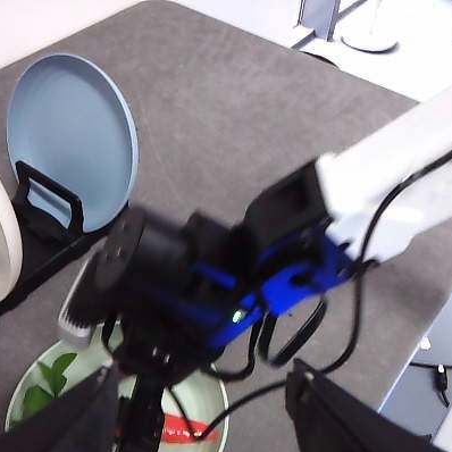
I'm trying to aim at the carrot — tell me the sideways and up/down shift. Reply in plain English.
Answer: 2.5 centimetres to the left and 23.7 centimetres down to line up with the carrot.
